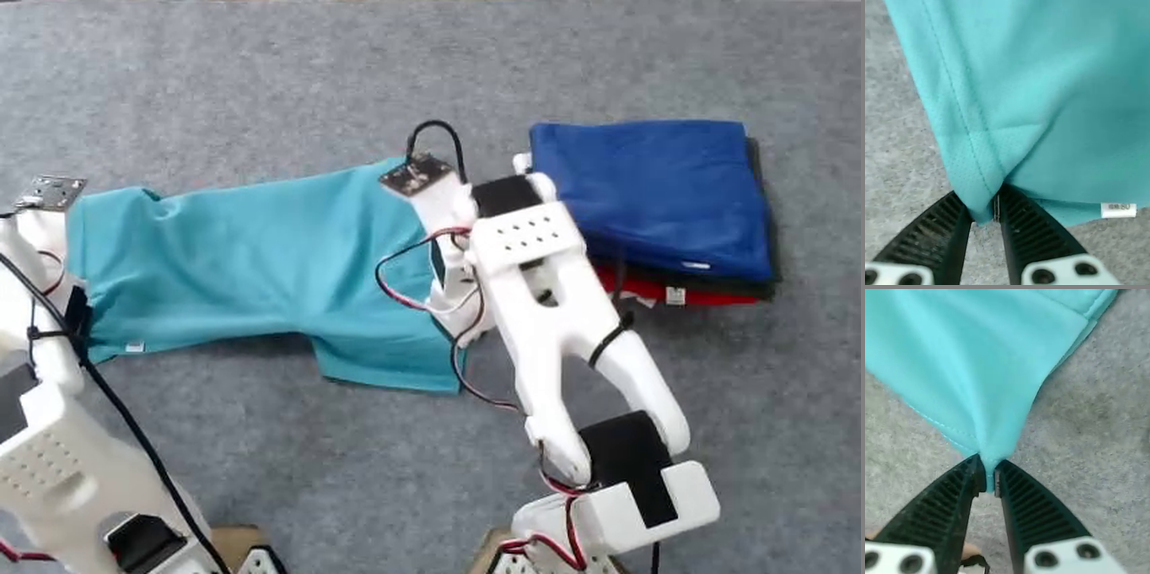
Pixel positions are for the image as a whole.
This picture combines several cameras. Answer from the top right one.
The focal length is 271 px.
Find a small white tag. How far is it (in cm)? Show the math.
Location: (1117, 209)
Edge pixels: (1100, 210), (1136, 210)
Span in the image = 1136 - 1100 = 36 px
True span: about 1.5 cm
Distance = focal length * true span / span in the image = 271 * 1.5 / 36 = 11.3 cm
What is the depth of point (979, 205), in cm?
10.9
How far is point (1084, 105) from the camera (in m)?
0.101
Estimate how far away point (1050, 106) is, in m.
0.100
